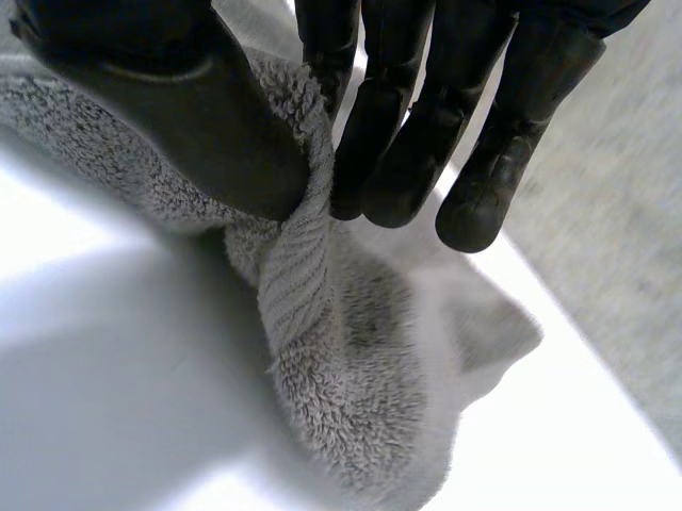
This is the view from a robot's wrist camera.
How far back from the lens is the surface at (x=668, y=213) in inches? Tell me briefly.
The surface at (x=668, y=213) is at a depth of 21.3 in.
Find the distance between the surface at (x=627, y=275) and the camera. Use inches. Tell me briefly.
Seen from the camera, the surface at (x=627, y=275) lies at a depth of 22.7 in.
How far away from the viewer does the surface at (x=679, y=347) sit in inches? Tell me briefly.
In camera coordinates, the surface at (x=679, y=347) has a depth of 21.7 in.
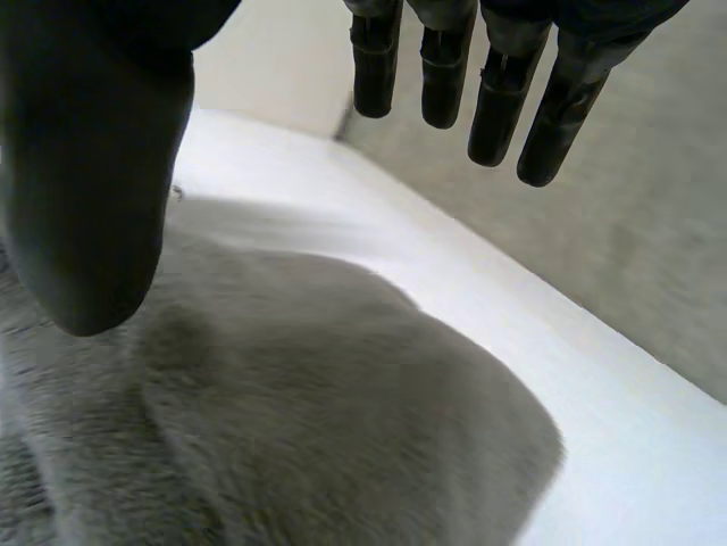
How far back from the lens is the surface at (x=663, y=452) in inches? Tell me briefly.
The surface at (x=663, y=452) is at a depth of 15.0 in.
Find the distance between the surface at (x=300, y=40) and the camera. Use inches. Tell me briefly.
Seen from the camera, the surface at (x=300, y=40) lies at a depth of 30.9 in.
How far away from the viewer does the surface at (x=475, y=279) sit in inches? Tell me briefly.
In camera coordinates, the surface at (x=475, y=279) has a depth of 22.1 in.
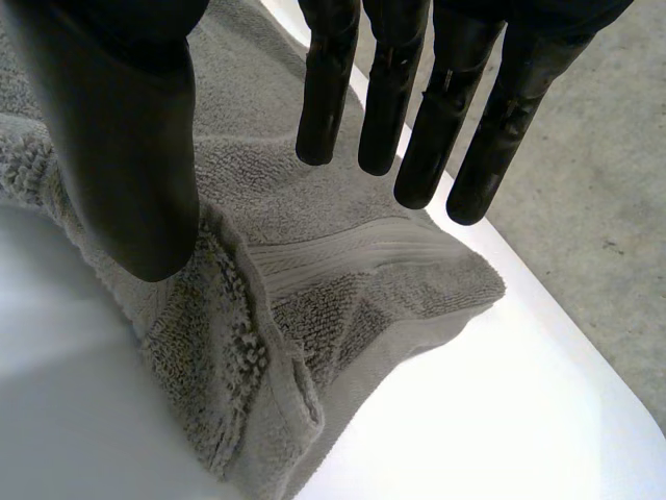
How far back from the lens is the surface at (x=565, y=278) in inches? Tell me briefly.
The surface at (x=565, y=278) is at a depth of 24.0 in.
Find the distance between the surface at (x=594, y=86) and the camera. Use inches. Tell me briefly.
Seen from the camera, the surface at (x=594, y=86) lies at a depth of 22.1 in.
How far away from the viewer does the surface at (x=428, y=61) sit in inches? Tell me briefly.
In camera coordinates, the surface at (x=428, y=61) has a depth of 26.8 in.
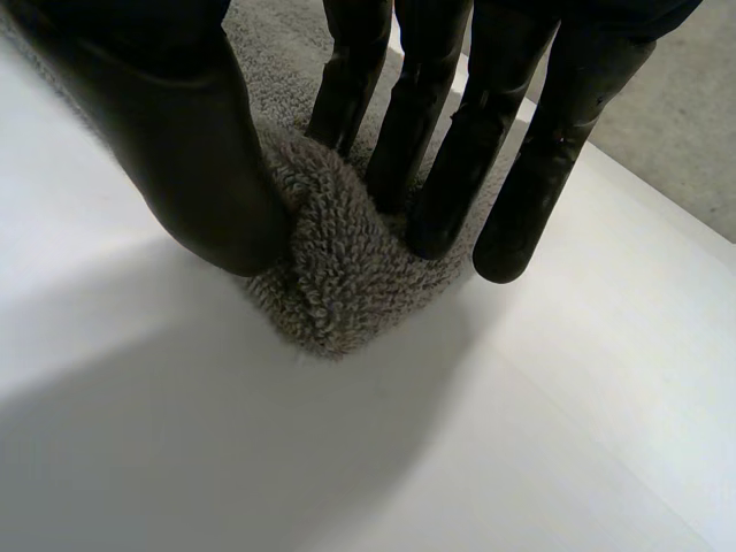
How far back from the lens is the surface at (x=714, y=46) in inches? Tell me briefly.
The surface at (x=714, y=46) is at a depth of 19.9 in.
Find the distance between the surface at (x=667, y=85) and the camera. Use inches. Tell me briefly.
Seen from the camera, the surface at (x=667, y=85) lies at a depth of 21.2 in.
How far away from the viewer does the surface at (x=718, y=156) sit in inches? Tell me briefly.
In camera coordinates, the surface at (x=718, y=156) has a depth of 20.9 in.
